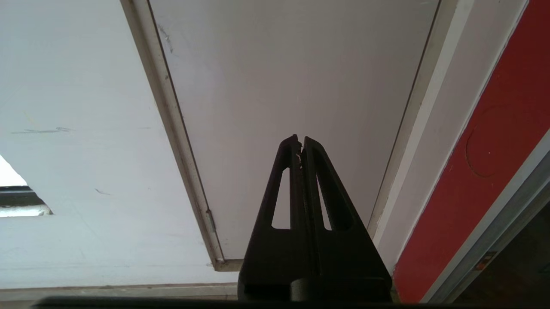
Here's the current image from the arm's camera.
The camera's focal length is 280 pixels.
Please give distance of the point at (484, 189) from the point at (275, 116). Answer in cm. Answer in JSON. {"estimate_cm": 44.5}
Give the depth of the point at (175, 109) relative to the camera. Answer in cm. Answer in JSON. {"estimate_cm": 59.9}
Give the depth of the point at (26, 163) relative to the camera. Answer in cm. Answer in JSON. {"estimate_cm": 65.8}
Tell me the distance from the camera to the point at (484, 189). Answer in cm. Answer in JSON. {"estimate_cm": 54.5}
In this picture, how far from the camera is the point at (170, 228)? Answer in cm. Answer in JSON. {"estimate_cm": 82.9}
Where along the depth axis is the point at (12, 67), counting from the camera? Answer in cm. Answer in JSON. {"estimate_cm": 50.5}
